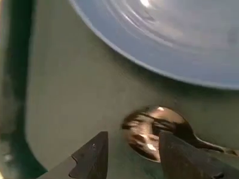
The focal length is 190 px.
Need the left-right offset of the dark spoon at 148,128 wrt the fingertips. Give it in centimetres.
1.4 centimeters right.
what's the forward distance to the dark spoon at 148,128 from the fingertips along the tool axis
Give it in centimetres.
Approximately 4.2 centimeters.
